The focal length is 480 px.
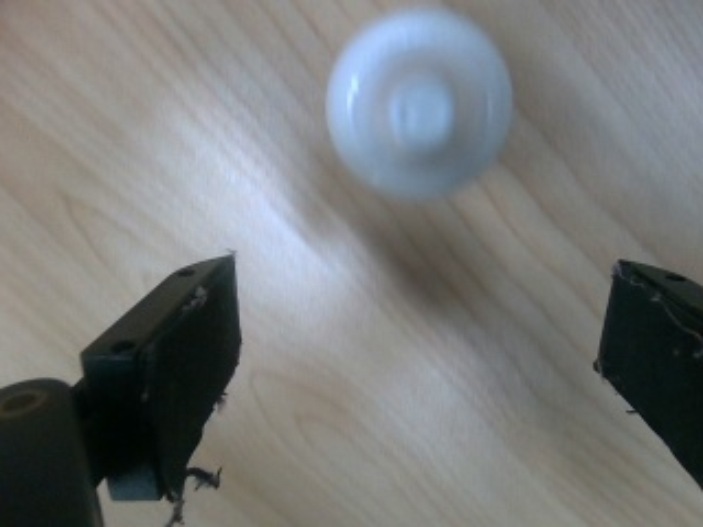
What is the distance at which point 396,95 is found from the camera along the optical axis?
123mm

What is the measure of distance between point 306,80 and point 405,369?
89mm

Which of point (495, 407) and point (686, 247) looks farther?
point (495, 407)

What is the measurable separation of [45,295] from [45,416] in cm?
11.0

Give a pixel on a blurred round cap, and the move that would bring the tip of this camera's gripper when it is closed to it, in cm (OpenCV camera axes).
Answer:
[418, 104], offset (0.4, -4.8, 1.1)

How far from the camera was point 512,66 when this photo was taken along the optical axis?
11.7 cm

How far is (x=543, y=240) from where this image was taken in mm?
130

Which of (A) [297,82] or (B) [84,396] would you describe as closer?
(B) [84,396]

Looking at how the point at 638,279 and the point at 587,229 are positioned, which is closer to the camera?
the point at 638,279

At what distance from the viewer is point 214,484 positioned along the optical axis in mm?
171

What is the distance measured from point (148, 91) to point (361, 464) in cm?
13.2

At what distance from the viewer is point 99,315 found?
15.4cm

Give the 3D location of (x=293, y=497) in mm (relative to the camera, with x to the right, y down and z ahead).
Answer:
(-20, 83, 169)

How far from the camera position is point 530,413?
0.148m

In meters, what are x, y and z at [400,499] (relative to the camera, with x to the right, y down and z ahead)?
(0.017, 0.082, 0.165)

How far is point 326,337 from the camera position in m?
0.147

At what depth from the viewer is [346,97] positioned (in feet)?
0.407

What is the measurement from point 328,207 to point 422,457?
89 millimetres
